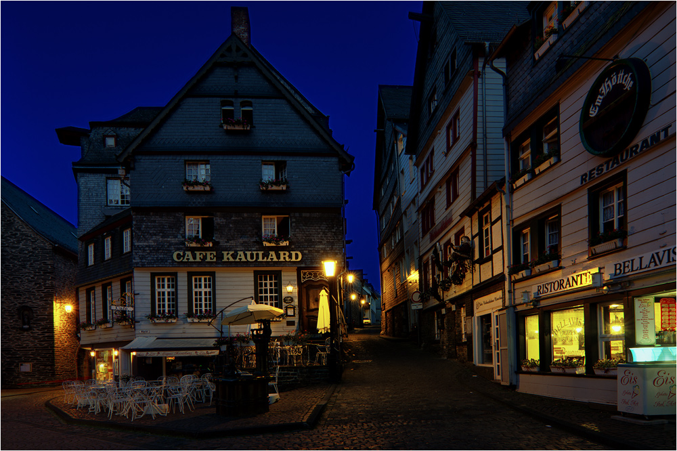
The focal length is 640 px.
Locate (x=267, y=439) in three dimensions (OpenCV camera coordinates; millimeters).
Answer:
(-1274, 3822, 11469)

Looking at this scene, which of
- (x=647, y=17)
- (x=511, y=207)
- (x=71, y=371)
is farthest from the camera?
(x=71, y=371)

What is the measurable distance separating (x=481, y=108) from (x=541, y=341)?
9.11 meters

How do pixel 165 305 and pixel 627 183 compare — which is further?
pixel 165 305

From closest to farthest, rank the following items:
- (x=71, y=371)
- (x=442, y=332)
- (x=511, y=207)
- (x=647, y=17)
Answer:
(x=647, y=17) → (x=511, y=207) → (x=442, y=332) → (x=71, y=371)

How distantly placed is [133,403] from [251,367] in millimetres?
7179

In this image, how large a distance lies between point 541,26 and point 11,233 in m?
34.0

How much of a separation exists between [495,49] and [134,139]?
16538 mm

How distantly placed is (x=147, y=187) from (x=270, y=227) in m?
5.70

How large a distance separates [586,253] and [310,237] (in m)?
15.9

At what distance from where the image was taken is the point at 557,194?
50.6ft

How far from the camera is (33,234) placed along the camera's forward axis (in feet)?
129

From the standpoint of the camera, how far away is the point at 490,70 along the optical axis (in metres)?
22.2

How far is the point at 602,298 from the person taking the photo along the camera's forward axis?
44.0 feet

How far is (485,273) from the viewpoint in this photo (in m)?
20.7

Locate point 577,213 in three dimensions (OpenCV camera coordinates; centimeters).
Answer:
(541, -27, 1455)

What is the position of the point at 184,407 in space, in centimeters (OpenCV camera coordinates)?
(-415, 490, 1733)

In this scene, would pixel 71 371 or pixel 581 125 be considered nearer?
pixel 581 125

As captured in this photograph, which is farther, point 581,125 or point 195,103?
point 195,103

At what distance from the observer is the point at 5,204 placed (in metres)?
38.9

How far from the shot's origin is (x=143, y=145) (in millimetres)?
28625

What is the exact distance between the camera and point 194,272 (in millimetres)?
28125

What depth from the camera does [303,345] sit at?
2211cm
